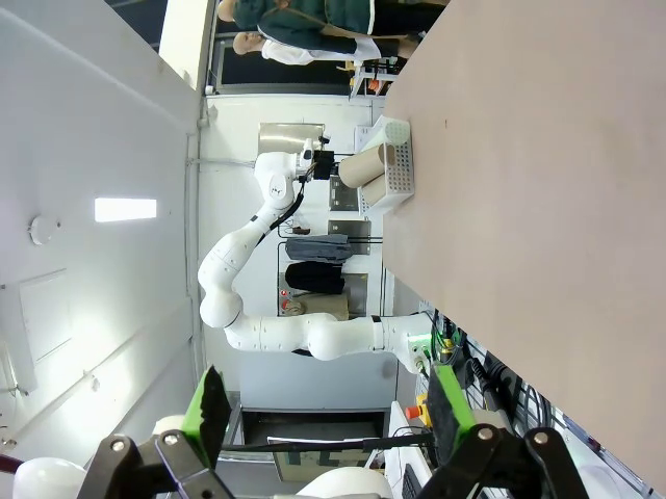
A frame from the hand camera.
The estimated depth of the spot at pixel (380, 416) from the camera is sixteen feet.
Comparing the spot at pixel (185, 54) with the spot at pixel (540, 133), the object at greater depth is the spot at pixel (185, 54).
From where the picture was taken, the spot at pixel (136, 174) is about nine feet away.
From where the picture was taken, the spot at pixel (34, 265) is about five feet away.
